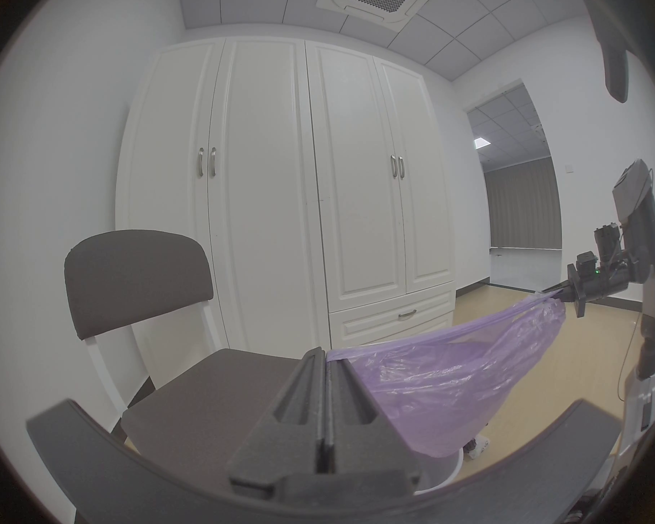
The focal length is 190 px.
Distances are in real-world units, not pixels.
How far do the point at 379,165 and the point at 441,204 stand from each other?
0.436 m

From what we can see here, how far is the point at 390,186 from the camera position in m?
0.782

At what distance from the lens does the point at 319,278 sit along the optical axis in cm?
70.8

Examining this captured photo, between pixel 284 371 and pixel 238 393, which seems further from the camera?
pixel 284 371

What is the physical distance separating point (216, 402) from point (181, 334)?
417mm

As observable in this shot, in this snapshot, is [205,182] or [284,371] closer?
[284,371]

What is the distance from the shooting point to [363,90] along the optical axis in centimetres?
70.3

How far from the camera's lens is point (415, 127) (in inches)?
32.07

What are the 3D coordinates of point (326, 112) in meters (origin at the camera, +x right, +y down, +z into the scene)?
(-0.002, -0.633, 0.657)

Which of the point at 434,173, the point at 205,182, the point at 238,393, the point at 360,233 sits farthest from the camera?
the point at 434,173

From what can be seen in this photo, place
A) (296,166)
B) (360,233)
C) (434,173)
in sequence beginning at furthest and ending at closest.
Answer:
(434,173), (360,233), (296,166)

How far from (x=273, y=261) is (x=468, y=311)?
1746 millimetres

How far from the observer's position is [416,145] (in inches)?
32.37

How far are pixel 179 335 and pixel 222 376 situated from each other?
13.70 inches

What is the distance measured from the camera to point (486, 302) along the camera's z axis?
155.0 cm

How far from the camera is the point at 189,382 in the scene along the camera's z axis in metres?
0.323

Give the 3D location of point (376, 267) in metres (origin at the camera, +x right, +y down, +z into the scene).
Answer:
(0.209, 0.024, 0.788)

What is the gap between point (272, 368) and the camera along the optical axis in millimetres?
409

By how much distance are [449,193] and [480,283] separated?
1846mm

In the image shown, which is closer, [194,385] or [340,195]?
[194,385]

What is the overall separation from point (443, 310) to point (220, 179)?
4.094ft

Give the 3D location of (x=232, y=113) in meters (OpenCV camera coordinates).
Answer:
(-0.361, -0.564, 0.540)

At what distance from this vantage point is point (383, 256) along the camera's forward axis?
0.794 m
